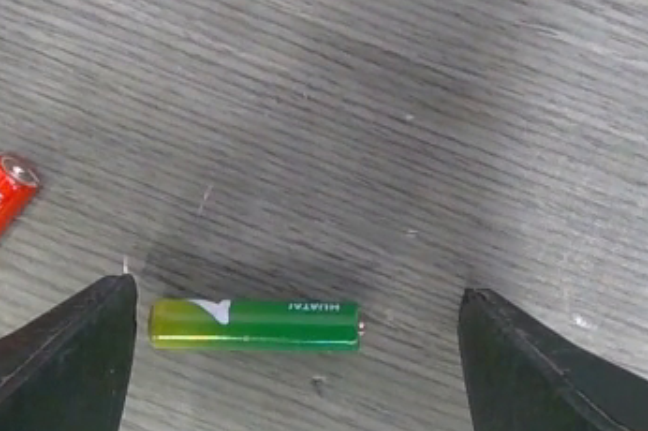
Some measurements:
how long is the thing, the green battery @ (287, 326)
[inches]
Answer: 1.7 in.
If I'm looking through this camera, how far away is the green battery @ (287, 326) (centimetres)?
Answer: 14.6 cm.
